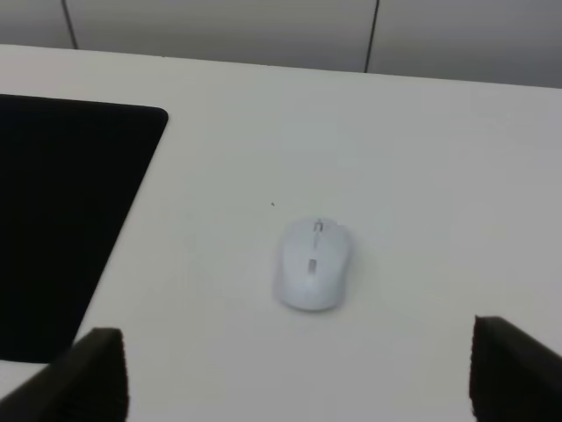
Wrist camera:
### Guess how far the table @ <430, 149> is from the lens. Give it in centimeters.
51.8

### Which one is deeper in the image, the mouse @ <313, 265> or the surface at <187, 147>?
surface at <187, 147>

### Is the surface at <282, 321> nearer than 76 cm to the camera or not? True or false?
True

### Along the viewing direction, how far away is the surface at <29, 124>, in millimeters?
509

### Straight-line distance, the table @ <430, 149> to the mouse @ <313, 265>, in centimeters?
19.1

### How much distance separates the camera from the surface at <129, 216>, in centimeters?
44.6

